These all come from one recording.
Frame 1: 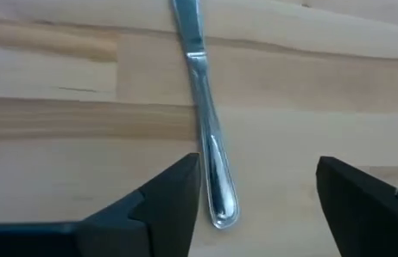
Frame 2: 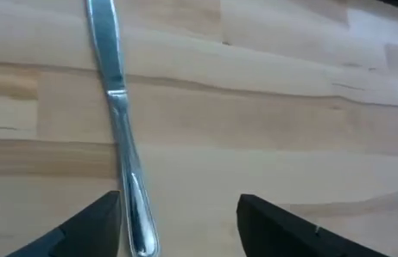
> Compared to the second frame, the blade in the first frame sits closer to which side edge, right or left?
right
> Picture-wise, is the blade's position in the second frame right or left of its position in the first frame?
left
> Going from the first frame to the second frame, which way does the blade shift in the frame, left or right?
left
